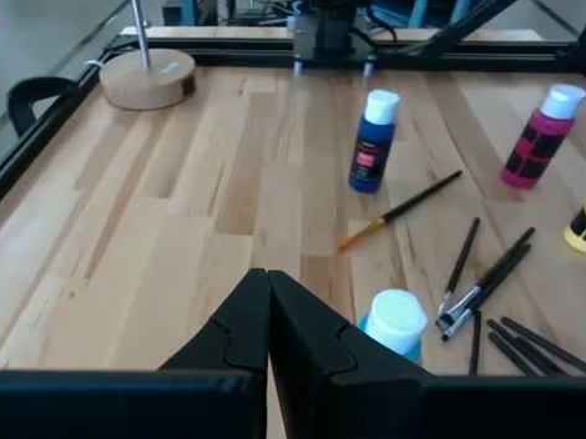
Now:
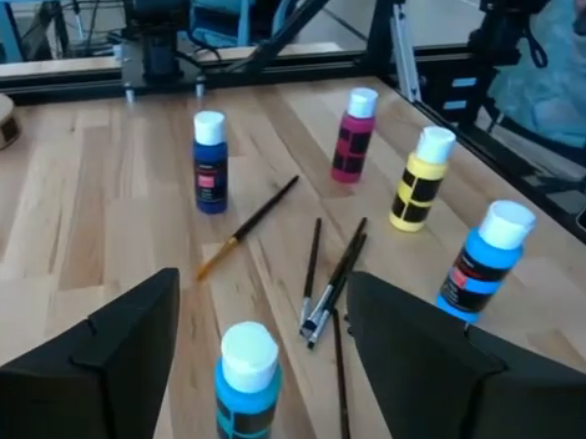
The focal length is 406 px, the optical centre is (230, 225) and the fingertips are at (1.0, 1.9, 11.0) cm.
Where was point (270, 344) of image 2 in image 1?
[419, 314]
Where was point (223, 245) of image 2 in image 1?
[370, 223]
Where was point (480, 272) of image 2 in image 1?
out of view
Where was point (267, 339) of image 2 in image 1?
[416, 309]
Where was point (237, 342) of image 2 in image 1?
[386, 303]
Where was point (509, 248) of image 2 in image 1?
out of view
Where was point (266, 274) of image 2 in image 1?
[409, 260]
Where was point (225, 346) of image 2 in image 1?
[374, 303]
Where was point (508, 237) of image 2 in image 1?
out of view
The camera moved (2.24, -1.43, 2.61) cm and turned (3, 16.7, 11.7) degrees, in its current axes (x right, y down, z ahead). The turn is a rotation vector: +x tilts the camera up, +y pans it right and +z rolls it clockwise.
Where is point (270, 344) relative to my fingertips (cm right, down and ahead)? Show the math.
In image 1: (419, 314)
Lens distortion: small
Without the rotation = (419, 314) rotated by (-3, -16.7, -11.7) degrees = (305, 302)
Disparity in y = 302 − 344 = -42 px
Pixels from centre = 302 − 225 = 77 px
Depth = (focal length × move down − pixels from centre × move ahead) / disparity = (406 × (-1.43) − 77 × 2.61) / (-42) = (-580.58 − 200.97) / (-42) = -781.55 / (-42) = 18.6 cm
Right of the camera = (x − centre x) × depth / focal length = (270 − 230) × 18.6 / 406 = 1.8 cm
Down from the camera = (y − centre y) × depth / focal length = (344 − 225) × 18.6 / 406 = 5.5 cm
Offset = (right, down, depth) − fingertips = (1.8, 5.5, 18.6) − (1.0, 1.9, 11.0) = (0.8, 3.6, 7.6) cm
If I closed now, would that point be between the fingertips? no
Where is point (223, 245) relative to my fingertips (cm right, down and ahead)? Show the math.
In image 1: (370, 223)
Lens distortion: small
Without the rotation = (370, 223) rotated by (-3, -16.7, -11.7) degrees = (246, 229)
Disparity in x = 246 − 223 = 23 px
Pixels from centre = 246 − 230 = 16 px
Depth = (focal length × move right − pixels from centre × move ahead) / disparity = (406 × 2.24 − 16 × 2.61) / 23 = (909.44 − 41.76) / 23 = 867.68 / 23 = 37.7 cm
Right of the camera = (x − centre x) × depth / focal length = (223 − 230) × 37.7 / 406 = -0.7 cm
Down from the camera = (y − centre y) × depth / focal length = (245 − 225) × 37.7 / 406 = 1.9 cm
Offset = (right, down, depth) − fingertips = (-0.7, 1.9, 37.7) − (1.0, 1.9, 11.0) = (-1.7, 0.0, 26.7) cm
If I closed now, would that point be between the fingertips? no
